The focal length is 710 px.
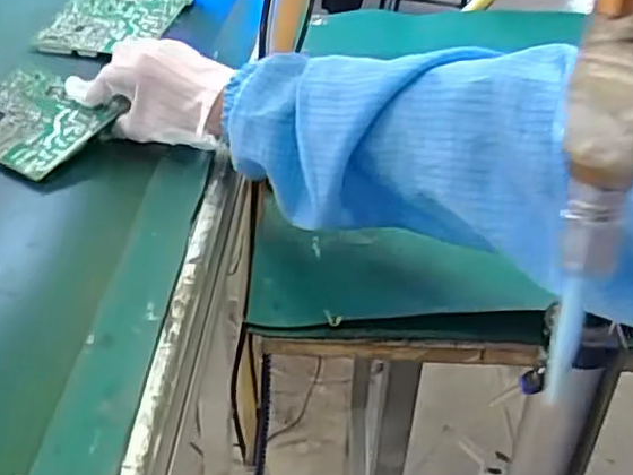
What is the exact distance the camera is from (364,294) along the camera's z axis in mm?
500

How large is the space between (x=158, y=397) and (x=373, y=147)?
20.0 centimetres

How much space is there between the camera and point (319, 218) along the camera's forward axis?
1.578 ft

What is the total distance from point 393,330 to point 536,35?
625 mm

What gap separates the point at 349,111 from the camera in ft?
1.42

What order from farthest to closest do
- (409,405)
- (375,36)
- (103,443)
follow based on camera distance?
(375,36) > (409,405) > (103,443)

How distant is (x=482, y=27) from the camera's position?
933 millimetres

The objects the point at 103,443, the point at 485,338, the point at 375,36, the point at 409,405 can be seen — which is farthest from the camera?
the point at 375,36

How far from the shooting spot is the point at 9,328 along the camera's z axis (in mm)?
398

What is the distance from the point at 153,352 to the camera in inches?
14.84

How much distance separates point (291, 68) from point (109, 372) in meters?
0.23

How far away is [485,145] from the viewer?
15.75 inches

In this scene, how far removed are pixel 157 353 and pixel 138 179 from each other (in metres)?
0.21

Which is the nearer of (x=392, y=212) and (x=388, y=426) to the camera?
(x=392, y=212)

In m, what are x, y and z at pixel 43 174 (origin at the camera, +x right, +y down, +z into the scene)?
(-0.203, -0.047, 0.517)

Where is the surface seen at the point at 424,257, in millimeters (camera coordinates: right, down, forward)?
(79, 15, 530)

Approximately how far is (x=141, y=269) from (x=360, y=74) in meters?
0.18

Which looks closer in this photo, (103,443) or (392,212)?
(103,443)

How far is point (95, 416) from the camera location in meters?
0.34

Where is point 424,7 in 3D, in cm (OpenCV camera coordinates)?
(41.7, -89.4, 281.5)

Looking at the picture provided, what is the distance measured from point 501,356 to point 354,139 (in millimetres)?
169

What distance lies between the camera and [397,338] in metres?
0.47
